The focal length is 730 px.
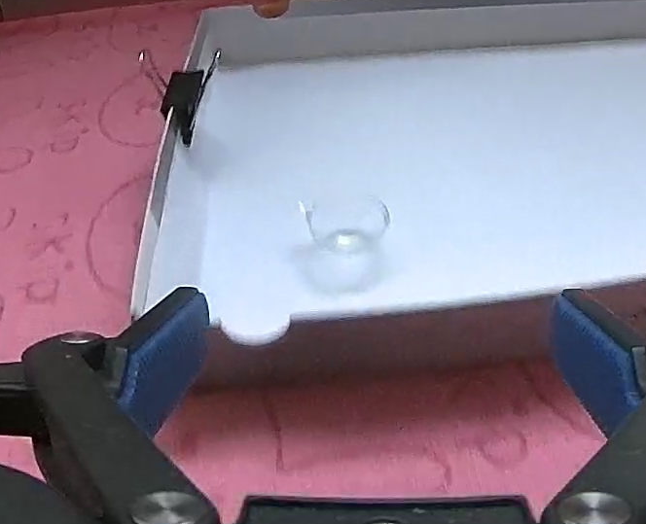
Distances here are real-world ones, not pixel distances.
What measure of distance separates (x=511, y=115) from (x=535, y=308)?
0.156m

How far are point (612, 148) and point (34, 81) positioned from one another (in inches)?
12.80

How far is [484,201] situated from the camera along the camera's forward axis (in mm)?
296

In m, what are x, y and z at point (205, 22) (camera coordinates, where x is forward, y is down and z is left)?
(0.375, -0.128, 0.065)

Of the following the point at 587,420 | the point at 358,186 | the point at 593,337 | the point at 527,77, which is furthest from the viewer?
the point at 527,77

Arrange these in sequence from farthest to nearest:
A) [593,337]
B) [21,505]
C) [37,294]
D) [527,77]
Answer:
[527,77] → [37,294] → [593,337] → [21,505]

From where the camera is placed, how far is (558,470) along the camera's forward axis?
8.01 inches

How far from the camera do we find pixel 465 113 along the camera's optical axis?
1.124 feet

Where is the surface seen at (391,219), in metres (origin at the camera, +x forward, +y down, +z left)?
(0.290, -0.017, -0.027)

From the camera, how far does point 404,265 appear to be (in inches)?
10.68

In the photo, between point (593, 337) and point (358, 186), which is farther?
point (358, 186)

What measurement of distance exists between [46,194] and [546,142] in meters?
0.233

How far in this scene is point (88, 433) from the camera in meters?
0.079

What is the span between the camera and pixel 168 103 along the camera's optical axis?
30.4cm

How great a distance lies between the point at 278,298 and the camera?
260mm

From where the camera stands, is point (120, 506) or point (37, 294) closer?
point (120, 506)

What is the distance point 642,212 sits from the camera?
0.282m

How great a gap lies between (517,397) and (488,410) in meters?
0.011

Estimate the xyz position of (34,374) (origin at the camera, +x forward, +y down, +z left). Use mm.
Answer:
(93, 16, 39)

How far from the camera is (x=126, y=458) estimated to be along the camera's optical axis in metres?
0.075

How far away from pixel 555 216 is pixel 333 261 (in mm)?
92

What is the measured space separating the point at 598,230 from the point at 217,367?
0.517 feet

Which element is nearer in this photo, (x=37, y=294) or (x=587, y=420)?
(x=587, y=420)
